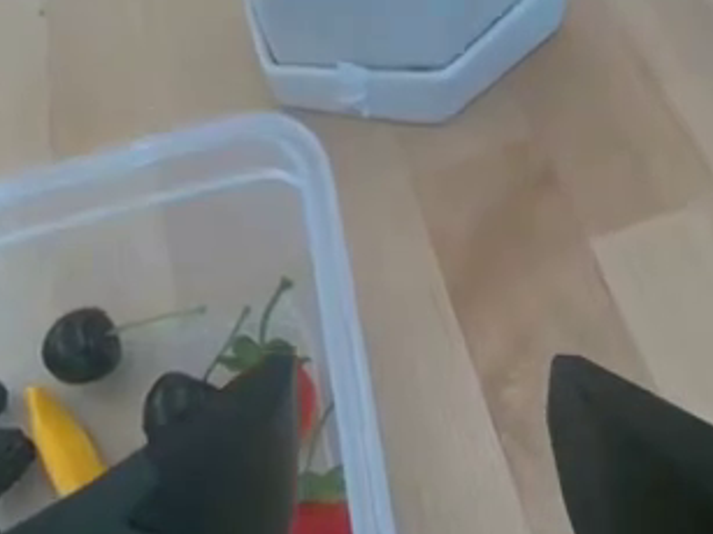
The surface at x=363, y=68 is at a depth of 27 cm.
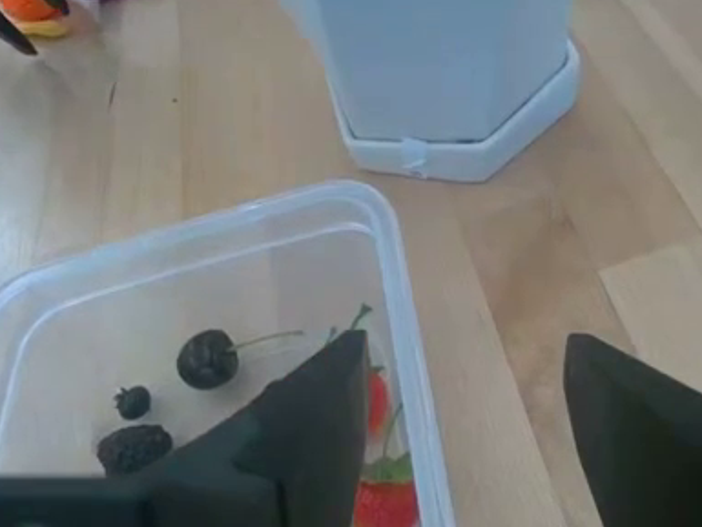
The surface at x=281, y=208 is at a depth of 22 cm.
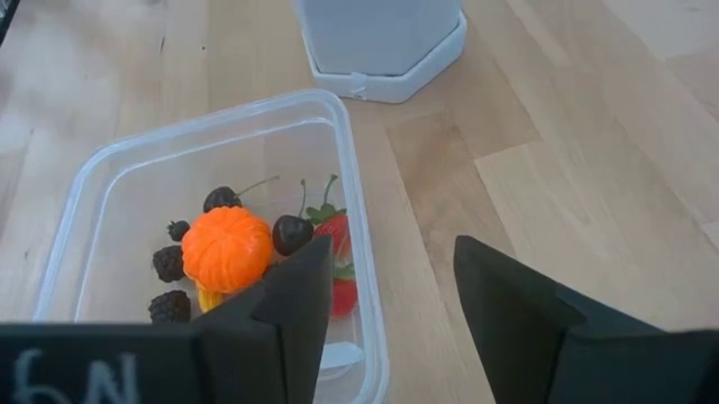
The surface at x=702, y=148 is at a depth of 21 cm.
